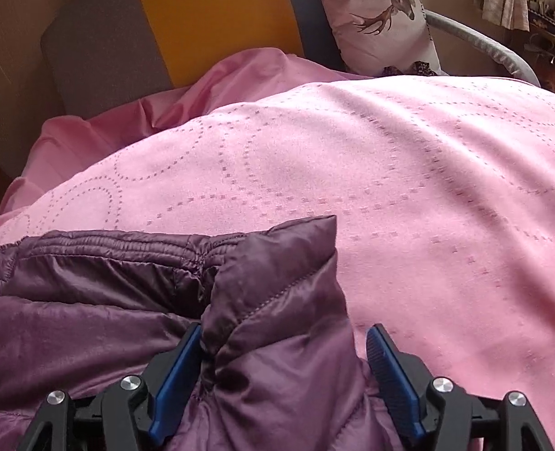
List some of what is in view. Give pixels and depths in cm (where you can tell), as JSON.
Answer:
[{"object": "bedspread", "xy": [443, 182], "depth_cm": 15.1}, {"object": "deer pillow", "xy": [376, 9]}, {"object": "headboard", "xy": [212, 14]}, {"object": "jacket", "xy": [276, 318], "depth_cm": 9.6}]

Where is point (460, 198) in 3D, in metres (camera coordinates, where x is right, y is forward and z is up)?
(0.110, 0.143, 0.020)

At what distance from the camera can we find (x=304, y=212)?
15.9cm

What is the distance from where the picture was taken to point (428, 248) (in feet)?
0.432

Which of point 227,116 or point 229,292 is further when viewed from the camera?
point 227,116

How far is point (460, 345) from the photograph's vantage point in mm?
100

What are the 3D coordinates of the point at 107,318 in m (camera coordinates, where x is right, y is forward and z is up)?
(-0.089, 0.121, -0.046)

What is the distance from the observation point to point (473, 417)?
2.07 inches

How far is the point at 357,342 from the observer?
0.371ft

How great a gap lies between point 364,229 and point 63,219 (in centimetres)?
26.4

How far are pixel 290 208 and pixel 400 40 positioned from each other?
71.5 cm

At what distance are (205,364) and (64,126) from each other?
84.6 cm

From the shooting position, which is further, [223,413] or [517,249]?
[517,249]

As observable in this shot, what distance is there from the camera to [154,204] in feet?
0.622

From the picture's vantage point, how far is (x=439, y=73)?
650mm

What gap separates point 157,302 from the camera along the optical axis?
13.2 cm

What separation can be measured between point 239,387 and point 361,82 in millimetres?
263

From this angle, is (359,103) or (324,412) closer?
(324,412)
